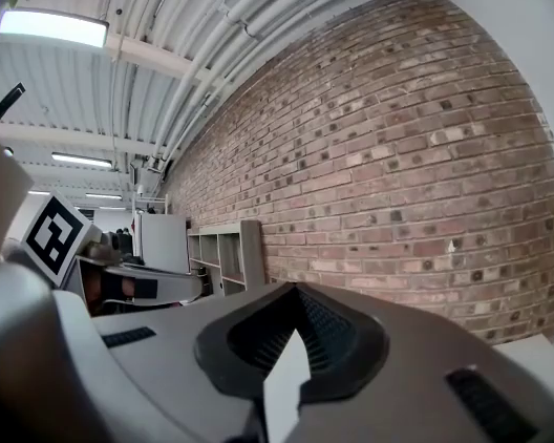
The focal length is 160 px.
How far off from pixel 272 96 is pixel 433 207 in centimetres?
104.8

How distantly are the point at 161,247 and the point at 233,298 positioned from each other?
1.843 m

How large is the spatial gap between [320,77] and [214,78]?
3.021ft

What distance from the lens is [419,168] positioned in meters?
0.382

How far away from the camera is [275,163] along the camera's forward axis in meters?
0.822

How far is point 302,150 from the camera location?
699 mm

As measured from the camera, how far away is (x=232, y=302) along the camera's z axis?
83mm

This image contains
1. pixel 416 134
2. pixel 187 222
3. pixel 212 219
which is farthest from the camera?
pixel 187 222

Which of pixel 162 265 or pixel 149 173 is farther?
pixel 149 173

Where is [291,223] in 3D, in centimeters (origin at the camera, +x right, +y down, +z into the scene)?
(6.7, 0.8, 75.8)

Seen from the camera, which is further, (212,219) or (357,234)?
(212,219)

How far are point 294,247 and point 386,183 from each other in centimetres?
48.3

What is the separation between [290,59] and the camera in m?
0.736

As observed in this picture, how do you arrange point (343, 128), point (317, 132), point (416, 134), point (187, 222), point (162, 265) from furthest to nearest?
point (187, 222)
point (162, 265)
point (317, 132)
point (343, 128)
point (416, 134)

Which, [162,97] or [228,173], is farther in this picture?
[162,97]

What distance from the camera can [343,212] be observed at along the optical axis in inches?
22.76

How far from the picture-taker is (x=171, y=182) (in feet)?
8.756

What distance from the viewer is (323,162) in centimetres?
62.7

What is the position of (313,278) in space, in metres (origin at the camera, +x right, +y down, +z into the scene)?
(0.157, 0.257, 0.682)

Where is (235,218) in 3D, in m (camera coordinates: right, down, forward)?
(-0.287, -0.016, 1.096)

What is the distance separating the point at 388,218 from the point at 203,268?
4.575 feet

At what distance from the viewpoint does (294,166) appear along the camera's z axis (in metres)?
0.736

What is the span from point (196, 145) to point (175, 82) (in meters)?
0.777
